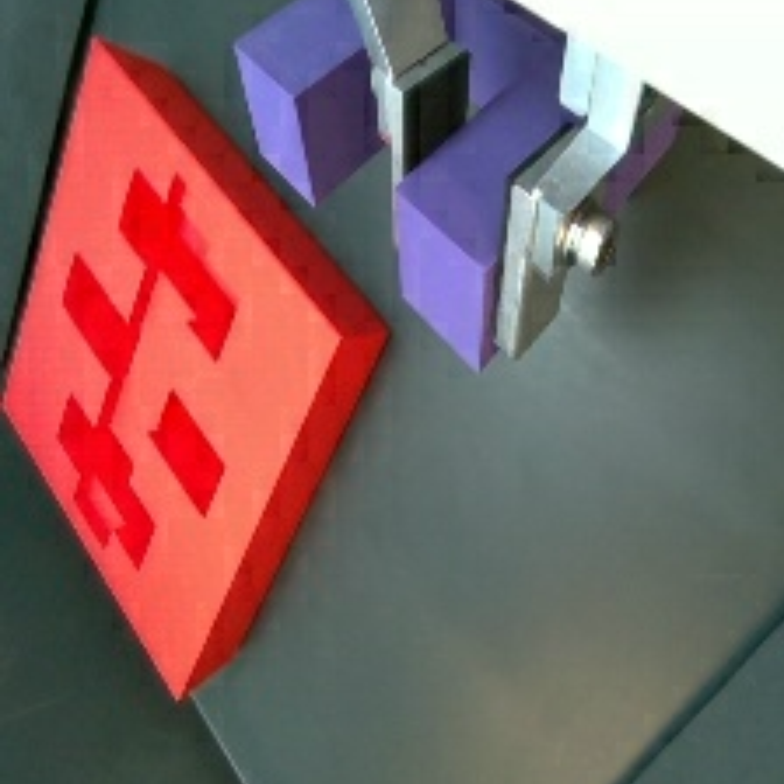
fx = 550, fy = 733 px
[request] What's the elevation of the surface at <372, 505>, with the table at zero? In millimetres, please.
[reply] Approx. 0 mm.
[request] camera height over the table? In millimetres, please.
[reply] Approx. 283 mm.
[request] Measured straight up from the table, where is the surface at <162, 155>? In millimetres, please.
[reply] Approx. 54 mm.
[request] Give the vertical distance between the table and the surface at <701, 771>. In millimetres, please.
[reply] Approx. 19 mm.
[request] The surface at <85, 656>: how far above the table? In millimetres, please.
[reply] Approx. 42 mm.
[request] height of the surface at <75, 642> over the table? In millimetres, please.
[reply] Approx. 44 mm.
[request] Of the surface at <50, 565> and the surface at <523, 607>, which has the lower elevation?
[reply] The surface at <523, 607>.
